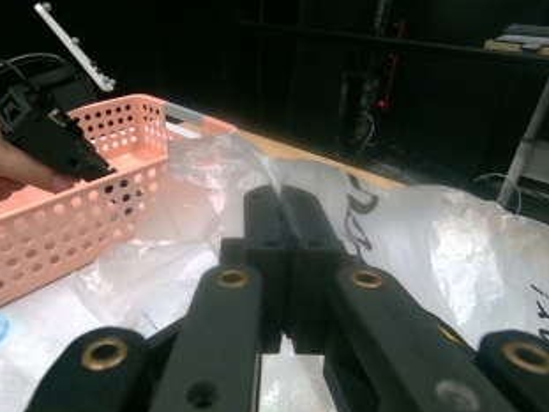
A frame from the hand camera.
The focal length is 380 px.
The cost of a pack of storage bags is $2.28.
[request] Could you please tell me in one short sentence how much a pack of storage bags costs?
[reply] A pack of storage bags costs $2.28.
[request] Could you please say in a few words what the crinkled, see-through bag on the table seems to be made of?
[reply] Thin, clear plastic
[request] How much distance separates the camera from pixel x=186, y=13? (Unit: m) Leave out the unit.
[reply] 1.43
[request] Order pixel x=136, y=57 and the basket located at x=52, y=234 by distance to the camera: which is closest?
[reply] basket located at x=52, y=234
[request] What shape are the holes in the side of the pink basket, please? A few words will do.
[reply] Round holes
[request] What is the distance between the camera and pixel x=64, y=129? (Unit: m) Leave out the unit.
[reply] 0.30
[request] Pixel x=99, y=20: more than 0.7 m from the lens or not?
[reply] yes
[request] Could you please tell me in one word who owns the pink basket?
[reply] Unknown
